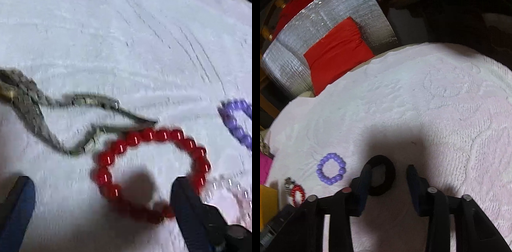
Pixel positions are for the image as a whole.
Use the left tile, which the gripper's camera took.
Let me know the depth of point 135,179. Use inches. From where the picture was taken, point 135,179 is about 5.5 in away.
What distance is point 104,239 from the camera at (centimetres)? Seen from the camera, point 104,239 lies at a depth of 11.7 cm.
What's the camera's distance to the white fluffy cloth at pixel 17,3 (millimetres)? The estimated depth of the white fluffy cloth at pixel 17,3 from the camera is 189 mm.
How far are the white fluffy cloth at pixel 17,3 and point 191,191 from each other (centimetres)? The straight-line distance between the white fluffy cloth at pixel 17,3 and point 191,191 is 19.7 cm.
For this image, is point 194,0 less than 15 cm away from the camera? No.
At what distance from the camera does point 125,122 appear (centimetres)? From the viewpoint of this photo, point 125,122 is 15.6 cm away.
